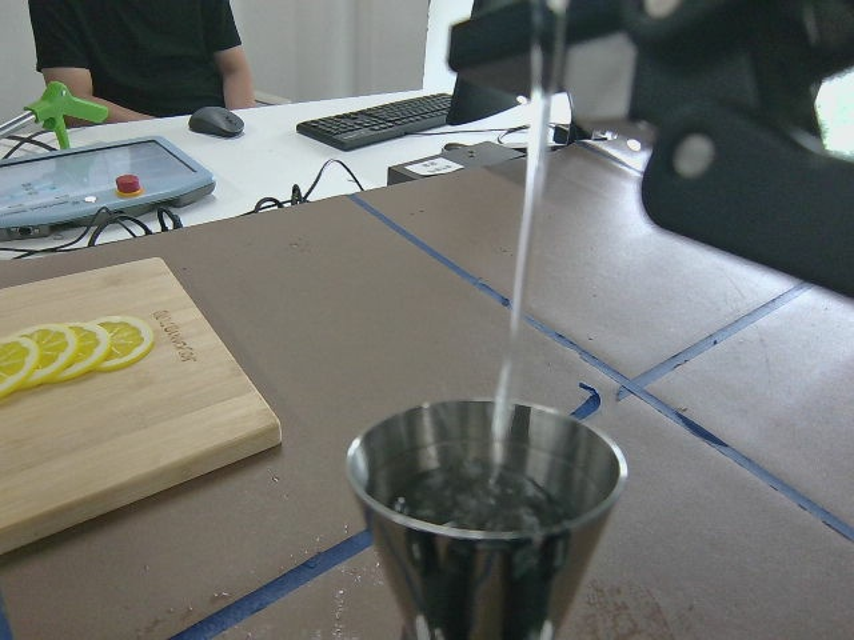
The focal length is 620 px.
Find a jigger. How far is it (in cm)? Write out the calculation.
Location: (497, 574)
Edge pixels: (366, 520), (605, 520)
Apparent span = 605 − 366 = 239 px
Real span ≈ 4.0 cm
Depth = focal length × real span ÷ apparent span = 620 × 4.0 ÷ 239 = 10.4 cm
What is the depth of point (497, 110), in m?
0.92
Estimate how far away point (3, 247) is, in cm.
74.5
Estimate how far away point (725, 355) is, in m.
0.50
